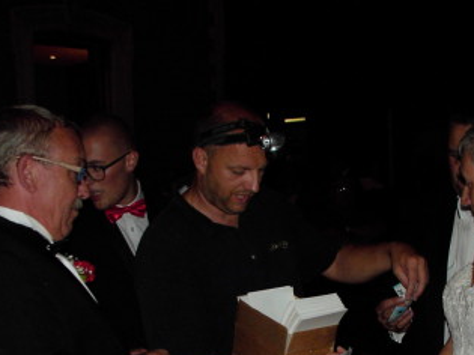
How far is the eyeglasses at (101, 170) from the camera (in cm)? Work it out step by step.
Endpoints: (86, 165), (129, 153)
Actual span ≈ 11.9 cm
Span in the image = √((129 - 86)² + (165 - 153)²) = 45 px
Focal length ≈ 900 px
Distance = focal length · actual span / span in the image = 900 · 11.9 / 45 = 238.0 cm
